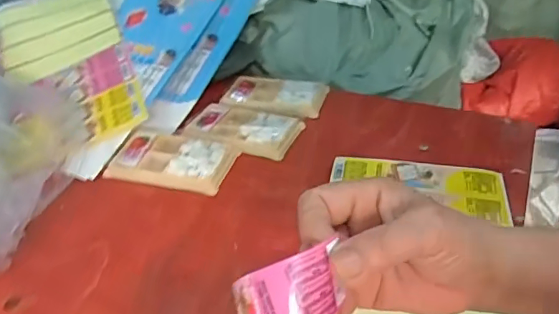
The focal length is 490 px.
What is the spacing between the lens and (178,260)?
0.445 m

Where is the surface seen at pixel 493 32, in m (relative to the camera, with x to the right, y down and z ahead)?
(0.484, -0.281, 1.113)

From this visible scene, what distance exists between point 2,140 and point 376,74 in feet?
1.626

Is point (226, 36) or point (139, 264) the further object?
point (226, 36)

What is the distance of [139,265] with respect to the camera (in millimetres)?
443

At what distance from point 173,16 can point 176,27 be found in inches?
0.83

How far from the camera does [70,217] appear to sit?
1.629 ft

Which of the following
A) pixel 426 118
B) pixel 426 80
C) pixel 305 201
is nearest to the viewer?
pixel 305 201

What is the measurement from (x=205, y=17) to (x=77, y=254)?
362mm

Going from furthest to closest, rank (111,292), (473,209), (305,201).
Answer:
(473,209) > (111,292) > (305,201)

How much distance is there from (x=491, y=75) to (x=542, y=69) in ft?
0.349

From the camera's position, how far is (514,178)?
1.657ft

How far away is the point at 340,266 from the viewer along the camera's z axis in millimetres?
230

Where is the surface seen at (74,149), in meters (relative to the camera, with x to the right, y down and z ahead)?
(-0.231, -0.008, 0.558)

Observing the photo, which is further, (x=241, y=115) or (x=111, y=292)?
(x=241, y=115)

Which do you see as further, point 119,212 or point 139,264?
point 119,212

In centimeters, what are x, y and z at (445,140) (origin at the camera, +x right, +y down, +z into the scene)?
(19.2, -2.0, 56.9)

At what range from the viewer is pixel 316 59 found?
2.507ft

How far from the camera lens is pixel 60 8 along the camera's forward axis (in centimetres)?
72.8

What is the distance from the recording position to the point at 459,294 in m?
0.269

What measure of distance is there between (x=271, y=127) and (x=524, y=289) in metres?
0.349

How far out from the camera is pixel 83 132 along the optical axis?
57.6 centimetres

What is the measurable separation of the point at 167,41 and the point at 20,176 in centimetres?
28.3
